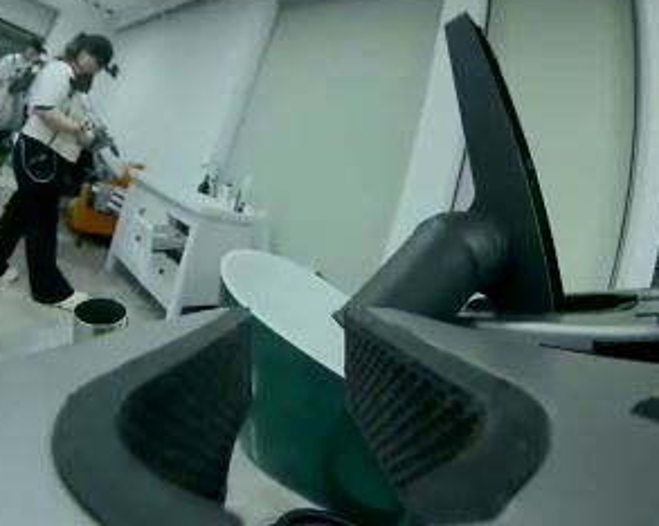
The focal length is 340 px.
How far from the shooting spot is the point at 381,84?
185.7 cm

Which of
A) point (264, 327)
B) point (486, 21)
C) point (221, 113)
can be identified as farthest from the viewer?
point (221, 113)

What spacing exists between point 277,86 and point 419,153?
1.362m

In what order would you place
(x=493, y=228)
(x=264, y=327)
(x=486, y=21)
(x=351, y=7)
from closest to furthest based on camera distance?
(x=493, y=228), (x=264, y=327), (x=486, y=21), (x=351, y=7)

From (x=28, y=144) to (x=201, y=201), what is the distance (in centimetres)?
99.7

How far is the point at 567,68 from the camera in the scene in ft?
4.278

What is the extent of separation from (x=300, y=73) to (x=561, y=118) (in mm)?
1739

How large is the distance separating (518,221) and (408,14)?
7.354 feet

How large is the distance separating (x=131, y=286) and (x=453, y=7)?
2678 millimetres

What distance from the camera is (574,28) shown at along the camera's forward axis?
1.246m

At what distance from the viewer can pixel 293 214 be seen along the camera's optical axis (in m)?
2.187

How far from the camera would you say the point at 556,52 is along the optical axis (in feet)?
4.322

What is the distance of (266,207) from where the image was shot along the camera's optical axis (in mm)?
2306

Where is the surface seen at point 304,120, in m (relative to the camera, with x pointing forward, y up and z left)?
(2.159, 0.956, 0.160)

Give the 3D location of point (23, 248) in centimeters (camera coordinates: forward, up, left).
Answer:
(191.5, -6.1, 211.2)

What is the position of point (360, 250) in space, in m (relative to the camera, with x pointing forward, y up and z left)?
(1.941, 0.065, -0.176)

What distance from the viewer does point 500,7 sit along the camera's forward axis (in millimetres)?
1425

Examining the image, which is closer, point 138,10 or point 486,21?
point 486,21

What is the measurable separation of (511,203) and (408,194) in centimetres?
154.6

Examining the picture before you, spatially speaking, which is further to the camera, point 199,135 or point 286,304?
point 199,135

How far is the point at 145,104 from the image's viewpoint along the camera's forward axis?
10.321ft

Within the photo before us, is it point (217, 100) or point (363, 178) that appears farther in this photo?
point (217, 100)

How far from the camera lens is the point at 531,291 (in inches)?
5.54
